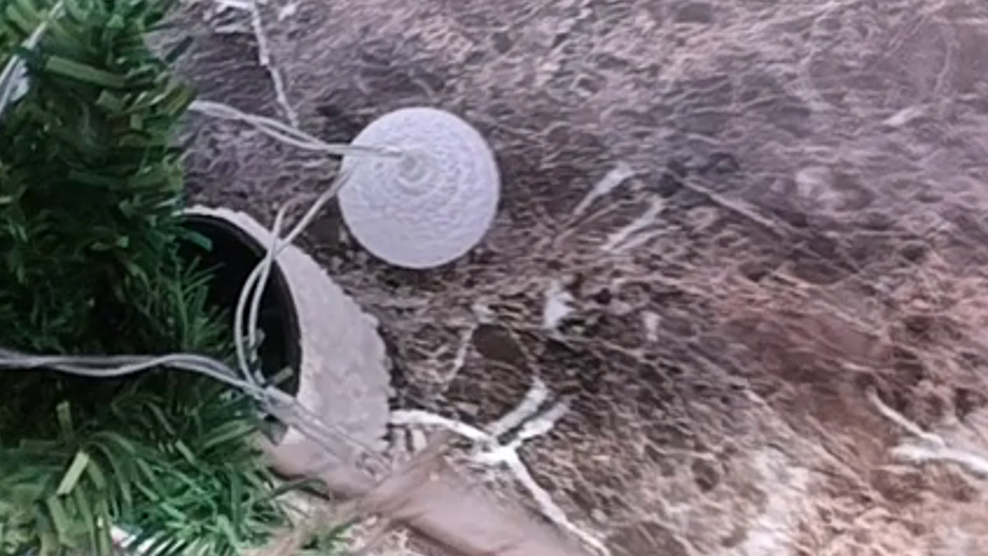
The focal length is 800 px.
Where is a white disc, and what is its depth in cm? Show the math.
Pixel: (416, 211)
Endpoints: (419, 108), (419, 267)
Size in pixels = 267 - 108 = 159 px
True size ≈ 5.0 cm
Depth = focal length * true size / size in pixels = 800 * 5.0 / 159 = 25.2 cm
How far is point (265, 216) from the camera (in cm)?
30.7
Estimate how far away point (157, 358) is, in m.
0.129
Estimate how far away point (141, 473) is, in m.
0.108
